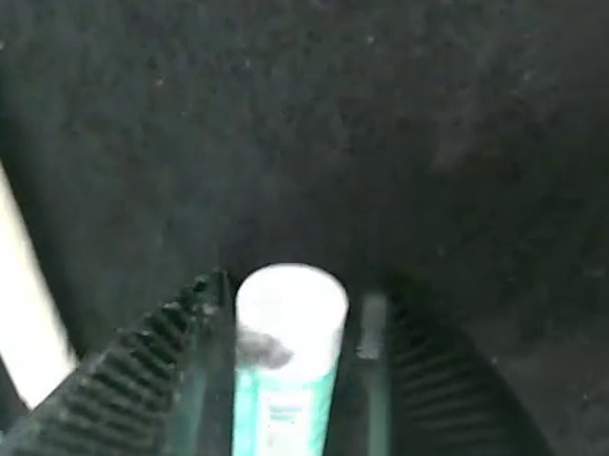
What depth would a depth sensor at the camera report for the spot at 249,22?
A. 2.1cm B. 1.0cm C. 9.4cm D. 4.5cm
C. 9.4cm
distance from camera to the teal label at 282,436?
A. 12.3cm B. 21.5cm C. 37.4cm D. 65.2cm
A. 12.3cm
I'd like the distance from the camera to the spot at 524,145.
A. 10.4cm B. 6.9cm C. 15.5cm
A. 10.4cm
